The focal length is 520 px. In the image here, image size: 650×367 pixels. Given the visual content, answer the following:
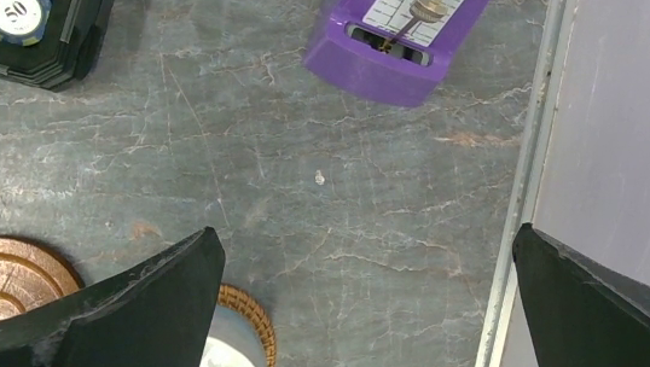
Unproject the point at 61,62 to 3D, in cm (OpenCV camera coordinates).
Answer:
(-14.8, -6.9, 30.9)

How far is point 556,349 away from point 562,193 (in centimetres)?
33.1

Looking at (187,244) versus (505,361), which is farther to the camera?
(505,361)

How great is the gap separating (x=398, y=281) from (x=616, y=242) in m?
0.155

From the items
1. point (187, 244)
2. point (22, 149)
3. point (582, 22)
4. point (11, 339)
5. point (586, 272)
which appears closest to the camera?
point (11, 339)

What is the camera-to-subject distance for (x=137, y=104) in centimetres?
36.3

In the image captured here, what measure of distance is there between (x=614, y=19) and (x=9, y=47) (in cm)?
41.6

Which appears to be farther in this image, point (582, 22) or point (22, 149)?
point (582, 22)

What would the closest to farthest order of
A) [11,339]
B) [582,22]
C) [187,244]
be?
[11,339] < [187,244] < [582,22]

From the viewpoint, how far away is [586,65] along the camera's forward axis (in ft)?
1.371

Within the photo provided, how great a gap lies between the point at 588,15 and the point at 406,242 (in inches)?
9.89

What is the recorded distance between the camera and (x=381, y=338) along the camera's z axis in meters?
0.385

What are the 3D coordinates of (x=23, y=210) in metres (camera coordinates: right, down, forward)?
(-0.193, 0.018, 0.355)

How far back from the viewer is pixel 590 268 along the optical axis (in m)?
0.103

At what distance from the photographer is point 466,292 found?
0.393m

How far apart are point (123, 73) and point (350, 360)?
0.256 m

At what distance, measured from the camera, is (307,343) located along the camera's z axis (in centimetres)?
37.8

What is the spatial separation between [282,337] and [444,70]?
215 millimetres

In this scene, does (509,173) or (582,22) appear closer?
(509,173)

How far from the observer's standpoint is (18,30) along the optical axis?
317mm

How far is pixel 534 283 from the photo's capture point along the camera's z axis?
0.128 metres

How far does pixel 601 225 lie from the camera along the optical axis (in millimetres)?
355

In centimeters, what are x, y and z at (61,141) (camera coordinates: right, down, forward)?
(-17.1, -2.7, 35.8)
